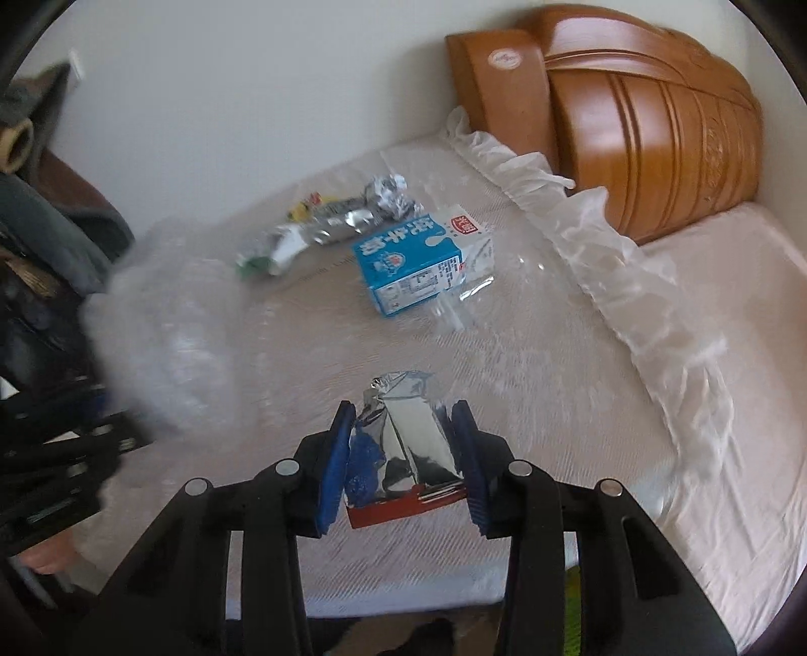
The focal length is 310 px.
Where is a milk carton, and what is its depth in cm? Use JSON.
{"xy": [424, 256], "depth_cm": 23.7}
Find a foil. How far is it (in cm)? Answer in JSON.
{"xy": [399, 440], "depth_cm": 9.7}
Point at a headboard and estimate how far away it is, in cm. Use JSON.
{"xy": [631, 138], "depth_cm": 38.9}
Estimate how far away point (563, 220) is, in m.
0.268
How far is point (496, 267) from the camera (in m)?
0.266
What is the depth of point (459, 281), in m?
0.252
